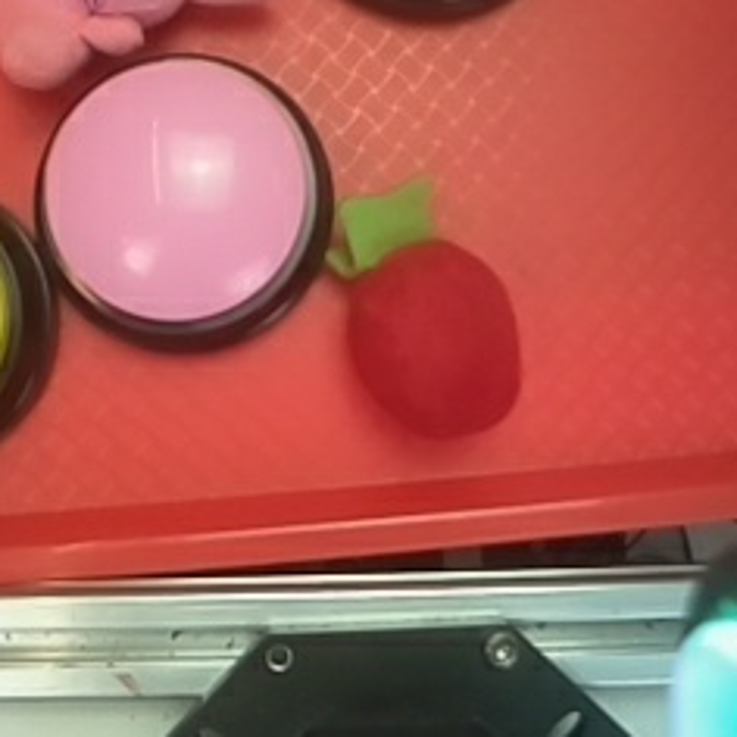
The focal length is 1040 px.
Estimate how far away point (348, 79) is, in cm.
30.6
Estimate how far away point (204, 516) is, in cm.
29.3
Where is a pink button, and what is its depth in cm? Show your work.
Location: (182, 198)
Opposite edges: (42, 192), (316, 192)
Span in the image = 316 - 42 = 274 px
Physical span ~ 7.4 cm
Distance = focal length * physical span / span in the image = 1040 * 7.4 / 274 = 28.1 cm
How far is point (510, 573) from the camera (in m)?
0.296
